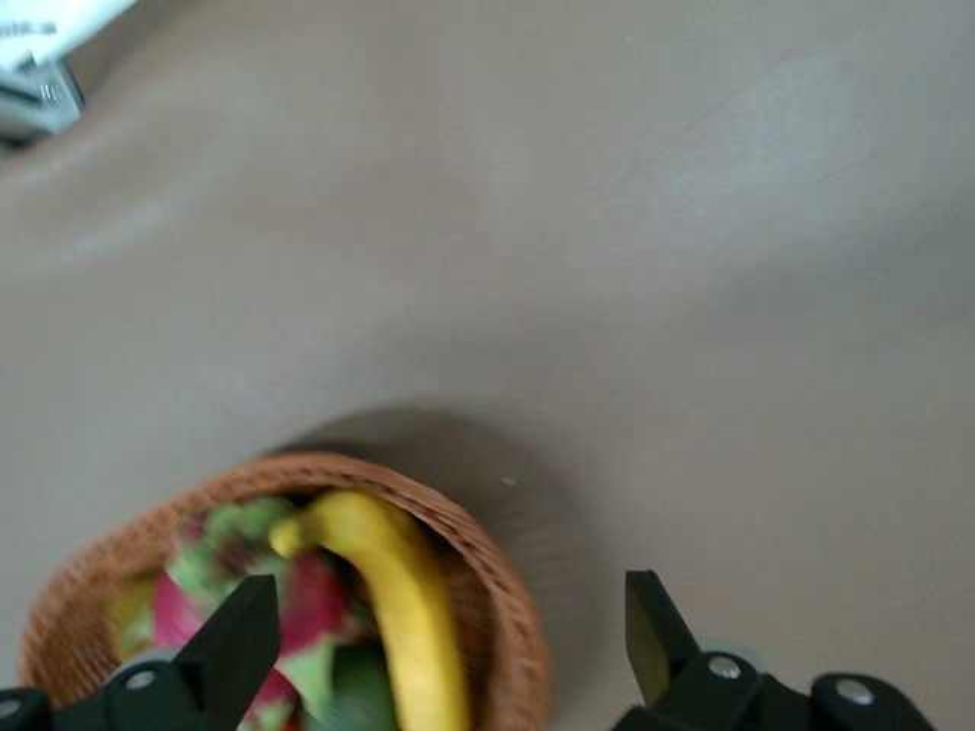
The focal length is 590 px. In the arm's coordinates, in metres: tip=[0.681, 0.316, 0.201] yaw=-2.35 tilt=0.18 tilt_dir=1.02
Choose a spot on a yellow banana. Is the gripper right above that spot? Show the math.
Yellow banana: pixel (405, 594)
Where the gripper would land: (528, 417)
Offset right in the picture ~ -0.061 m
Offset up in the picture ~ -0.088 m
Picture right, in the arm's axes = (cos(yaw), sin(yaw)) = (cos(-2.35), sin(-2.35)) = (-0.703, -0.711)
Picture up, in the arm's axes = (-sin(yaw), cos(yaw)) = (0.711, -0.703)
Move = offset right * picture right + offset up * picture up = -0.061 * (-0.703, -0.711) + (-0.088) * (0.711, -0.703) = (-0.020, 0.105) m
New position = tip + move = (0.681, 0.316) + (-0.020, 0.105) = (0.661, 0.421) m
Length of the move = sqrt((-0.020)**2 + 0.105**2) = 0.107 m
Lined up (within 0.02 m)? 0.107 >= 0.02, so no
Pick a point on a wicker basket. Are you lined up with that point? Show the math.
Wicker basket: pixel (503, 579)
Where the gripper would land: (528, 417)
Offset right in the picture ~ -0.005 m
Offset up in the picture ~ -0.071 m
Picture right, in the arm's axes = (cos(yaw), sin(yaw)) = (cos(-2.35), sin(-2.35)) = (-0.703, -0.711)
Picture up, in the arm's axes = (-sin(yaw), cos(yaw)) = (0.711, -0.703)
Move = offset right * picture right + offset up * picture up = -0.005 * (-0.703, -0.711) + (-0.071) * (0.711, -0.703) = (-0.047, 0.053) m
New position = tip + move = (0.681, 0.316) + (-0.047, 0.053) = (0.634, 0.369) m
Length of the move = sqrt((-0.047)**2 + 0.053**2) = 0.071 m
Lined up (within 0.02 m)? 0.071 >= 0.02, so no
